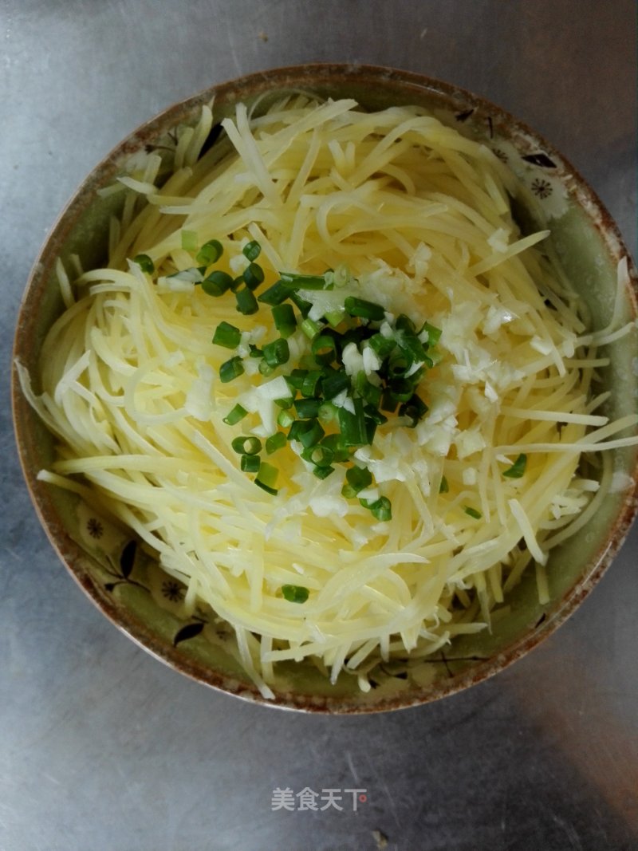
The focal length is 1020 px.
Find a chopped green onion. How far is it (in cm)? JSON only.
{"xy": [353, 424], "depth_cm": 31.5}
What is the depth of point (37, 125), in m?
0.414
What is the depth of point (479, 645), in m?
0.359
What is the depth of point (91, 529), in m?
0.357
